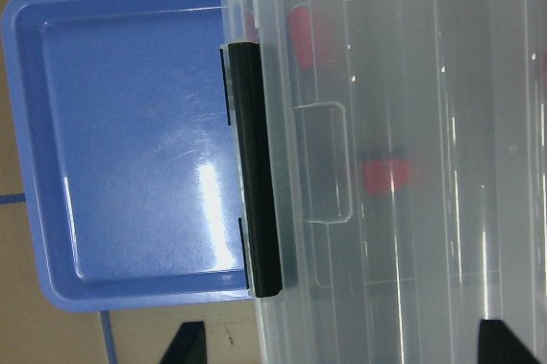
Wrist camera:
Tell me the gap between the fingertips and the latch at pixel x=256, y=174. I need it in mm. 162 millimetres.
